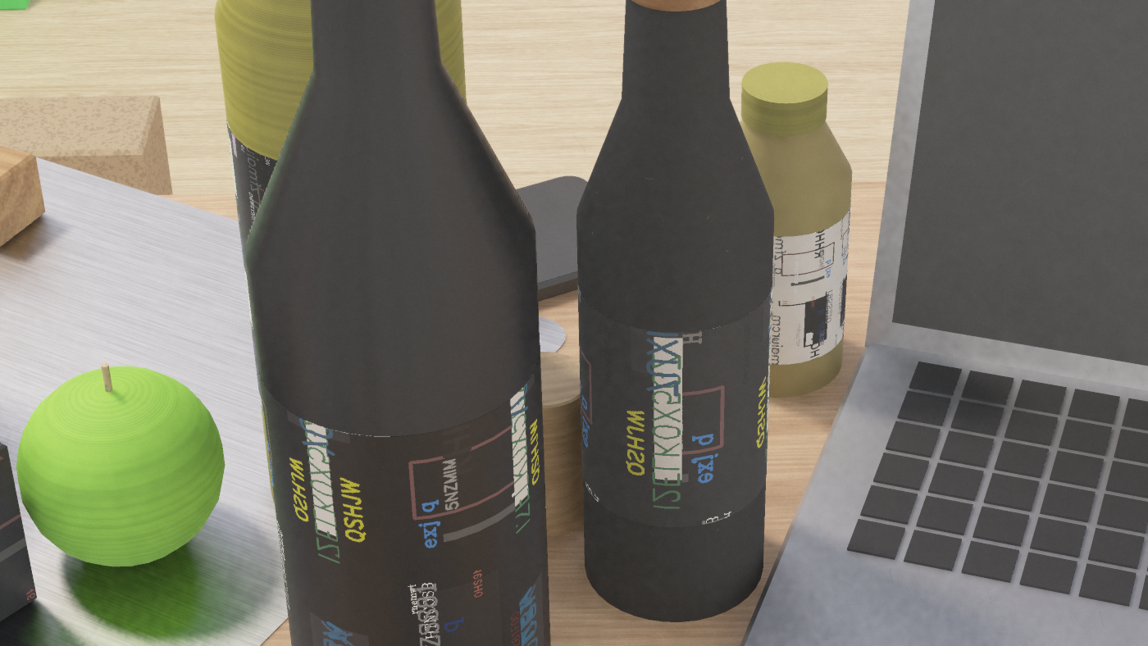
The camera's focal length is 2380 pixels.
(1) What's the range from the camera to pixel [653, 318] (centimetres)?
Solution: 70.7 cm.
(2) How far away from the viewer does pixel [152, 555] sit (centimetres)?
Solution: Roughly 78.3 cm from the viewpoint.
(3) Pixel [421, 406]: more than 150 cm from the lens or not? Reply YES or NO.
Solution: NO
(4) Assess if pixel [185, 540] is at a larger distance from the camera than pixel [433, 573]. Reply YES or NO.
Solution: YES
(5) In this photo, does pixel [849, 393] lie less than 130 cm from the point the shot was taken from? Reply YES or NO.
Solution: YES
